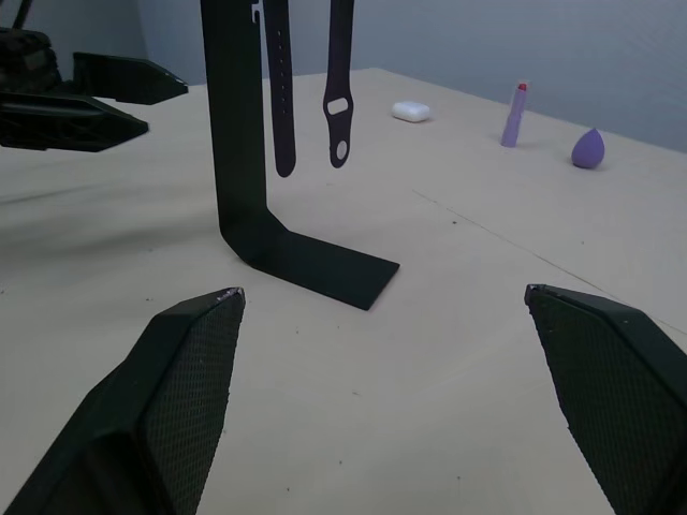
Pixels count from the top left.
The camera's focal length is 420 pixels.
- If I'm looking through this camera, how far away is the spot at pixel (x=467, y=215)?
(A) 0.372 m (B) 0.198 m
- (A)
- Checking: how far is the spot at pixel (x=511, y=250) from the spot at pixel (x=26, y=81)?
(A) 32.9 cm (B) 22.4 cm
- (A)
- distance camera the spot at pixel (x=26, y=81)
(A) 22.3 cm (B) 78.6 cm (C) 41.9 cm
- (A)
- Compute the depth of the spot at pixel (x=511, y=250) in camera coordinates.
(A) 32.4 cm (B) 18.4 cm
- (A)
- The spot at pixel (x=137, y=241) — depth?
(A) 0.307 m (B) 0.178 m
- (A)
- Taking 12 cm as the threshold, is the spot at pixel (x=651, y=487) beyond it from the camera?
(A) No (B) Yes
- (A)
